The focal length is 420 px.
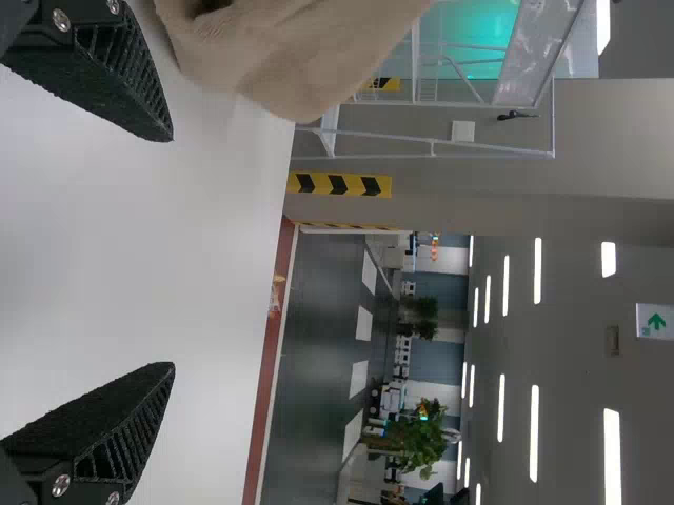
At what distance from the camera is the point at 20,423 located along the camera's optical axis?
0.23 meters

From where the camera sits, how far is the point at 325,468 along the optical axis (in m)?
5.07

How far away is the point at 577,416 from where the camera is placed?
4311 millimetres

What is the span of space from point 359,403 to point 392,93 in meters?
6.33

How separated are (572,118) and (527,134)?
0.24m

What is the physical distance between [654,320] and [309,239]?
259.7 centimetres

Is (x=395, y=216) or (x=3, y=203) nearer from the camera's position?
(x=3, y=203)

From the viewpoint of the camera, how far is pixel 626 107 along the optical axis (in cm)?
210.8

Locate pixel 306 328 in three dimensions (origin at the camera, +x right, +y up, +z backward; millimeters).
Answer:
(-317, -721, -3788)

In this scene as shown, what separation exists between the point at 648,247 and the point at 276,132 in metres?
3.58

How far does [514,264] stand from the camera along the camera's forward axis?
7785 mm

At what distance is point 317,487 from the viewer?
4.68 m

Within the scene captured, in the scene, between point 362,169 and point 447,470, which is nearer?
point 362,169

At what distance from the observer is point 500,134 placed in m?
2.21

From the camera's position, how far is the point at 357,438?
758.4cm

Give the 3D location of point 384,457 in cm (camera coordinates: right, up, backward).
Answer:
(87.5, -422.4, -838.2)

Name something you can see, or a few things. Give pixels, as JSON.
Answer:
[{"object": "towel", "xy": [284, 53]}]

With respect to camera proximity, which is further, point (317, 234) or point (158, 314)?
point (317, 234)
